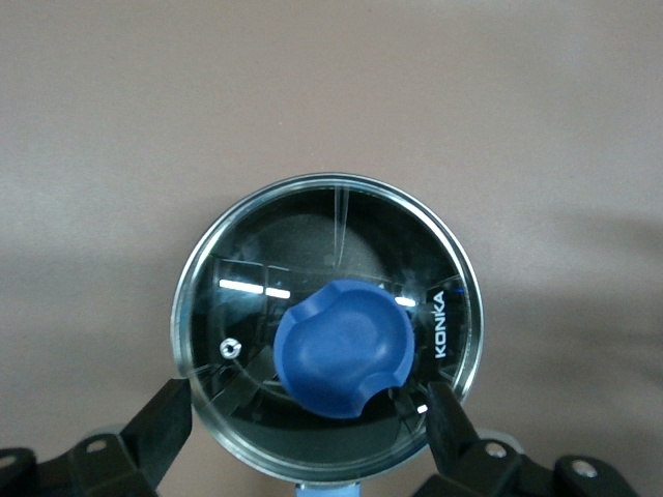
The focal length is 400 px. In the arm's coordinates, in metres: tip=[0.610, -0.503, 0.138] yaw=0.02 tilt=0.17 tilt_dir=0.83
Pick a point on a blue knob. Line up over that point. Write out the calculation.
Blue knob: pixel (344, 342)
Where the gripper would land: (309, 402)
Offset right in the image ≈ 0.016 m
Offset up in the image ≈ 0.023 m
Image right, in the arm's axes = (cos(yaw), sin(yaw)) = (cos(0.02), sin(0.02)) = (1.000, 0.020)
Image up, in the arm's axes = (-sin(yaw), cos(yaw)) = (-0.020, 1.000)
Move = offset right × image right + offset up × image up = 0.016 × (1.000, 0.020) + 0.023 × (-0.020, 1.000) = (0.016, 0.023) m
Goal = tip + move = (0.610, -0.503) + (0.016, 0.023) = (0.626, -0.480) m
Length of the move = √(0.016² + 0.023²) = 0.028 m
Lined up before the move (within 0.02 m)? 0.028 ≥ 0.02, so no
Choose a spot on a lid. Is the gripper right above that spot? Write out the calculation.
Lid: pixel (312, 233)
Where the gripper would land: (309, 402)
Offset right in the image ≈ 0.010 m
Offset up in the image ≈ 0.079 m
Image right, in the arm's axes = (cos(yaw), sin(yaw)) = (cos(0.02), sin(0.02)) = (1.000, 0.020)
Image up, in the arm's axes = (-sin(yaw), cos(yaw)) = (-0.020, 1.000)
Move = offset right × image right + offset up × image up = 0.010 × (1.000, 0.020) + 0.079 × (-0.020, 1.000) = (0.008, 0.079) m
Goal = tip + move = (0.610, -0.503) + (0.008, 0.079) = (0.618, -0.424) m
Length of the move = √(0.008² + 0.079²) = 0.079 m
Lined up (within 0.02 m)? 0.079 ≥ 0.02, so no
